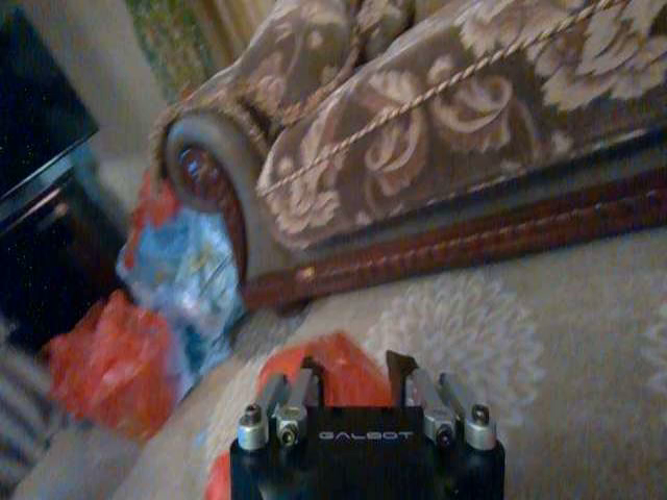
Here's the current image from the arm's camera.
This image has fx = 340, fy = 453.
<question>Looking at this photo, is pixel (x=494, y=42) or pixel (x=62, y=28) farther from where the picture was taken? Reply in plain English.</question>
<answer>I think pixel (x=62, y=28).</answer>
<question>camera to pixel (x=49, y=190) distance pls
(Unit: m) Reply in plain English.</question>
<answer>Estimated at 1.85 m.</answer>
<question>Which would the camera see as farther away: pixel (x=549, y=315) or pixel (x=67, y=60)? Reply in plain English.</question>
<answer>Probably pixel (x=67, y=60).</answer>
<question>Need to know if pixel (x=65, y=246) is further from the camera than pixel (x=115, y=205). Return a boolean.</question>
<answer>false</answer>
